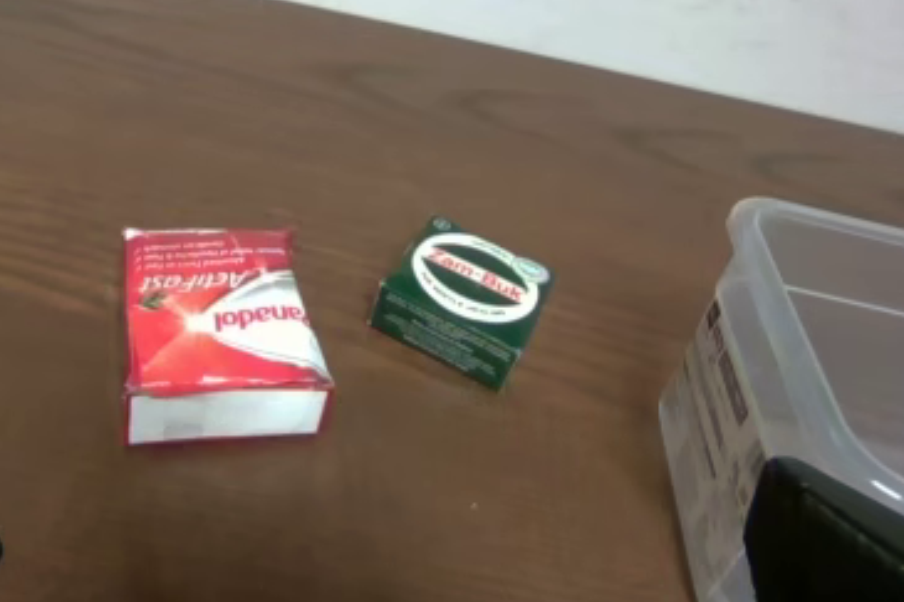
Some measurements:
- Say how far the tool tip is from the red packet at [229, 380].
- 177 mm
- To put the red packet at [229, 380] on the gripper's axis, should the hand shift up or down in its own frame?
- down
